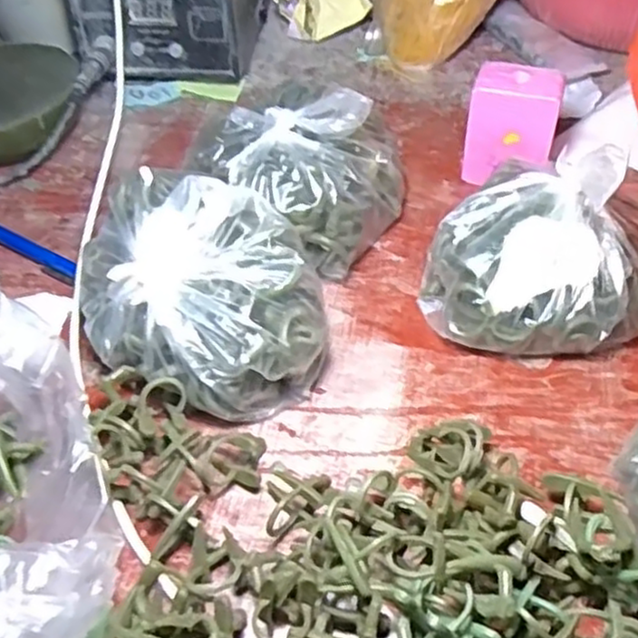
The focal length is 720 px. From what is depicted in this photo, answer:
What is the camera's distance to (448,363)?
362 mm

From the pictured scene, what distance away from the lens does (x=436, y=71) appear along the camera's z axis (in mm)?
529

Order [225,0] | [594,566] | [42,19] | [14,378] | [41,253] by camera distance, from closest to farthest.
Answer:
[594,566]
[14,378]
[41,253]
[225,0]
[42,19]

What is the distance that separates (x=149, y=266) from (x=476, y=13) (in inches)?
12.89

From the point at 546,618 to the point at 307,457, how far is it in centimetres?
11.7

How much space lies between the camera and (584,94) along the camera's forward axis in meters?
0.507

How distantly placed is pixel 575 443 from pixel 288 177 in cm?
18.8

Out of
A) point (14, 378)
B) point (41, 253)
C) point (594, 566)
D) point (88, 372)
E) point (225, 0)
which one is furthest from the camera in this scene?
point (225, 0)

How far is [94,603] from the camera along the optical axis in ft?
0.860

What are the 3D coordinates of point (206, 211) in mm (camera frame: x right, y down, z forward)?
(-52, -49, 329)

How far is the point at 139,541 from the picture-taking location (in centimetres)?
31.0

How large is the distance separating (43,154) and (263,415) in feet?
0.790

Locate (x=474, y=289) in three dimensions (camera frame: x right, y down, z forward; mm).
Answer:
(74, -14, 345)

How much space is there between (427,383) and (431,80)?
27.0 centimetres

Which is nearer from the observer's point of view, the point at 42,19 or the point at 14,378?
the point at 14,378

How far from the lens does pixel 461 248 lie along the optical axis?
0.355m

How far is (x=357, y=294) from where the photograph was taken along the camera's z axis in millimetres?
393

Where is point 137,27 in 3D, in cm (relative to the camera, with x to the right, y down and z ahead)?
(-12.5, -20.0, 48.7)

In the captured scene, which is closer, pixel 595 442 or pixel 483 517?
pixel 483 517

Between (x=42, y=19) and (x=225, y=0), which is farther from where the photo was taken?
(x=42, y=19)

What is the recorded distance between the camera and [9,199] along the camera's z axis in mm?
453

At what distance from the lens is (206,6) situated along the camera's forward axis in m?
0.474

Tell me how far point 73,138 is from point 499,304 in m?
0.314
